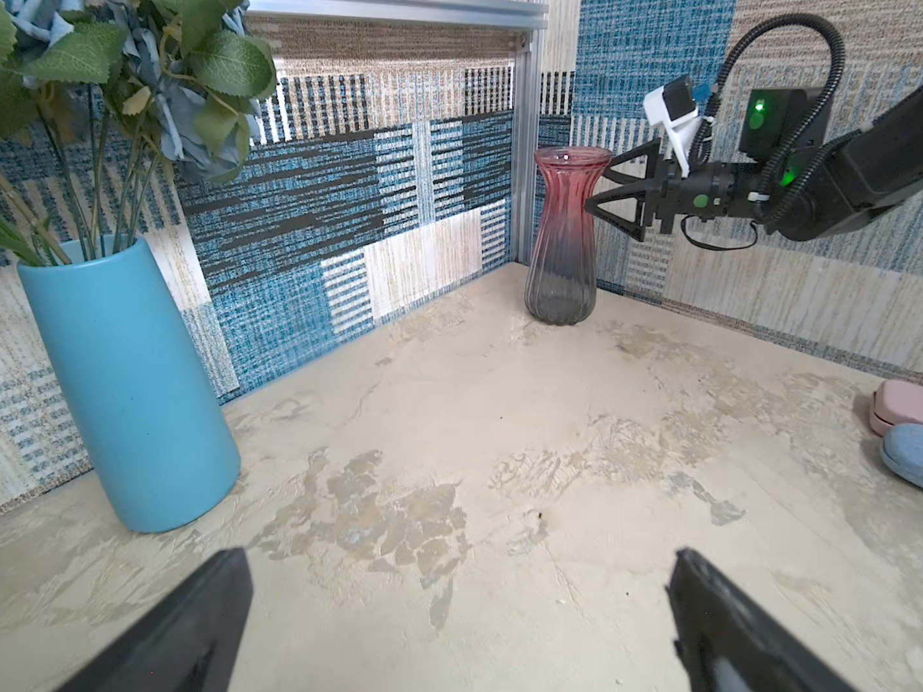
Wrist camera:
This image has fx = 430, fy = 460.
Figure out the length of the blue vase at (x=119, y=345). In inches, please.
approx. 8.2 inches
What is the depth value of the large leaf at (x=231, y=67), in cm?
approx. 26.4 centimeters
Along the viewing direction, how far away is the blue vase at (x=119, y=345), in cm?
approx. 29.5 centimeters
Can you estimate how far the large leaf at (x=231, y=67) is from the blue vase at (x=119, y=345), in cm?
approx. 18.6 centimeters
